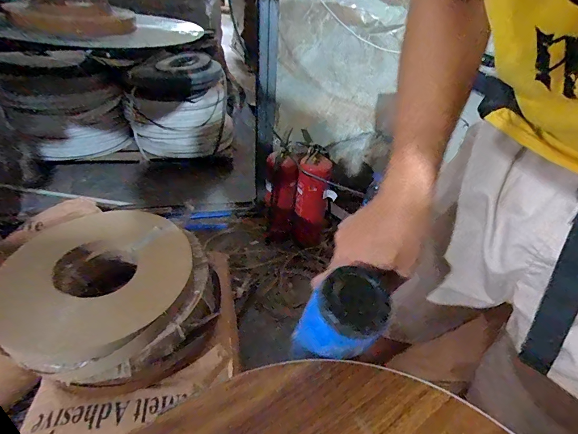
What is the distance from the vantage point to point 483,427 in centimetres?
29.8

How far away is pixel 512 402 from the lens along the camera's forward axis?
0.477 metres

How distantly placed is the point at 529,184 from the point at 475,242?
101 mm

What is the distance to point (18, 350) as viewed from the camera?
64.8 cm

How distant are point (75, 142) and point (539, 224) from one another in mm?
1868

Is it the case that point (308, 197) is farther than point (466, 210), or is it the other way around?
point (308, 197)

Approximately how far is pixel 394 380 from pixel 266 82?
1.252 m

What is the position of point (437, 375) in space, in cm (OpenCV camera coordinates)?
(32.4, 34.3, 71.8)

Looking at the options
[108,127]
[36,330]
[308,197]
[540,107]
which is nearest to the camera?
[540,107]

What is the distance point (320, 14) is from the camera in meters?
1.261

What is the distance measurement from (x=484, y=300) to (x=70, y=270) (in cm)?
84.5

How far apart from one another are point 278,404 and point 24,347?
60.3cm

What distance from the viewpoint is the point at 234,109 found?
9.201 ft

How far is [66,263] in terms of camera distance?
2.614 feet

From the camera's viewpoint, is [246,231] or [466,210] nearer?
[466,210]

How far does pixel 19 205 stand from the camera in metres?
1.485

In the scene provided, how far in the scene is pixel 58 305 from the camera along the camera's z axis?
0.722 m

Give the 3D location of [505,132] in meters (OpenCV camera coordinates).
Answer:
(0.271, -0.106, 0.409)

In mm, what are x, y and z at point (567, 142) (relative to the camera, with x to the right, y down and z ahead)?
(266, -72, 309)

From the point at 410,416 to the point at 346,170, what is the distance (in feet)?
4.518

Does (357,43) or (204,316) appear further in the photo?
(357,43)

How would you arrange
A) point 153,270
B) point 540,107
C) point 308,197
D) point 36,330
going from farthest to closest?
1. point 308,197
2. point 153,270
3. point 36,330
4. point 540,107

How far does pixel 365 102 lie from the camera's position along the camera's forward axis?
149.0 centimetres
